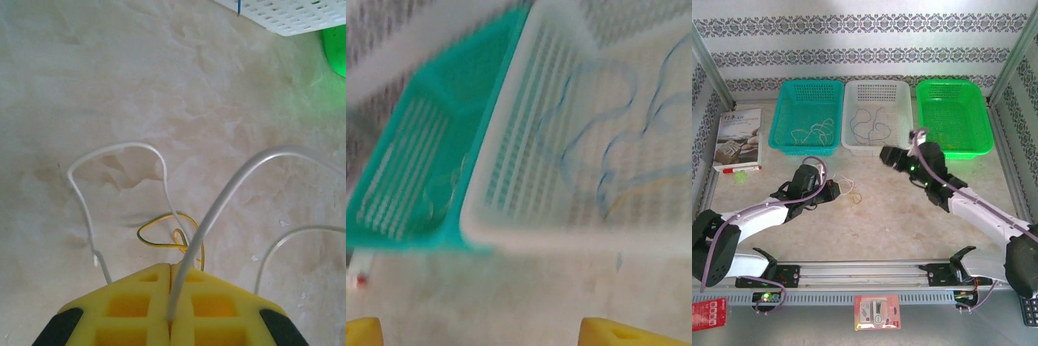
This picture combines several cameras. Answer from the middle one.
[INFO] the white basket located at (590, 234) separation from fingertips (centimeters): 13
